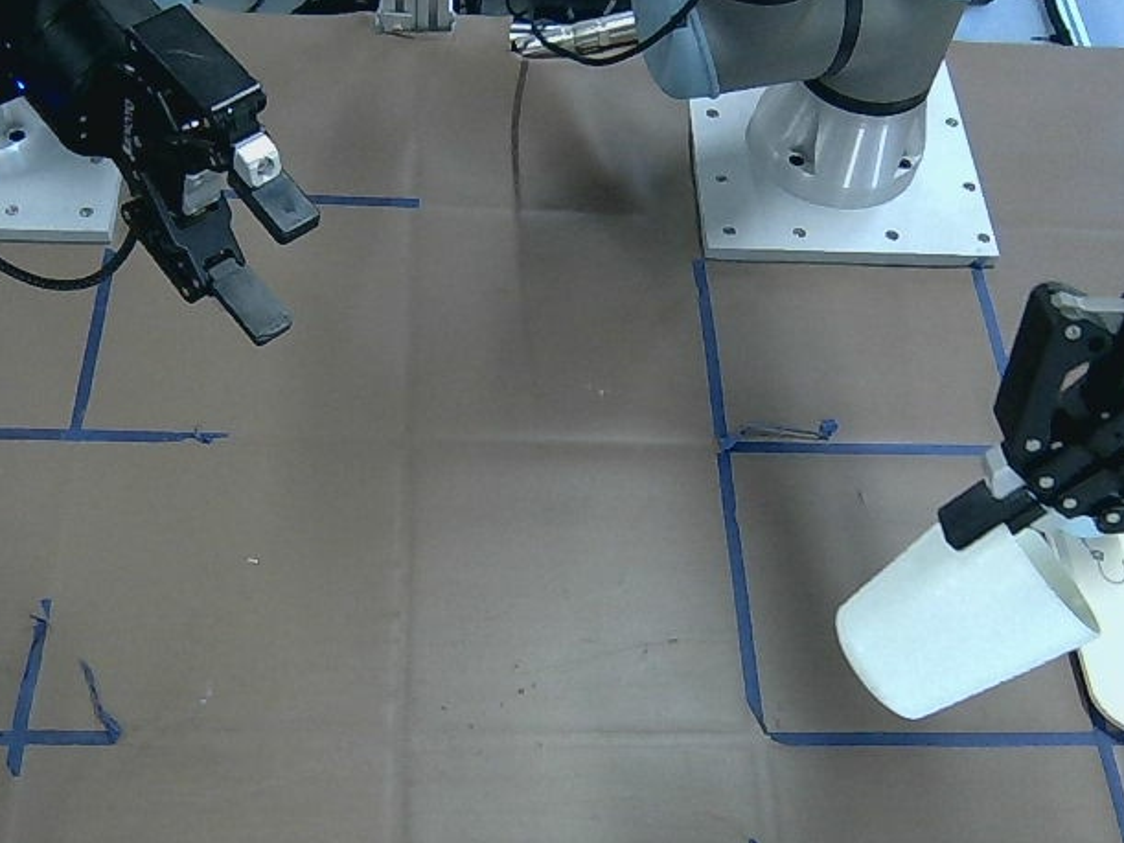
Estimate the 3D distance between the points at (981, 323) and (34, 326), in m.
0.766
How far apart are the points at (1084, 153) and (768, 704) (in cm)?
64.3
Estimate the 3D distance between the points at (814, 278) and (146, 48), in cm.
68.6
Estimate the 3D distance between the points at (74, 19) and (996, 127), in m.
0.895
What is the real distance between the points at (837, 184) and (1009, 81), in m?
0.262
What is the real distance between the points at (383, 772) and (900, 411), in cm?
49.2
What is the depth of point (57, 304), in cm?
102.6
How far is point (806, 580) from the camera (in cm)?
93.4
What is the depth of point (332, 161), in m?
1.114
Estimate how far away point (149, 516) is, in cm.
93.4
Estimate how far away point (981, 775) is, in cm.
86.1
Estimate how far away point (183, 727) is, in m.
0.852
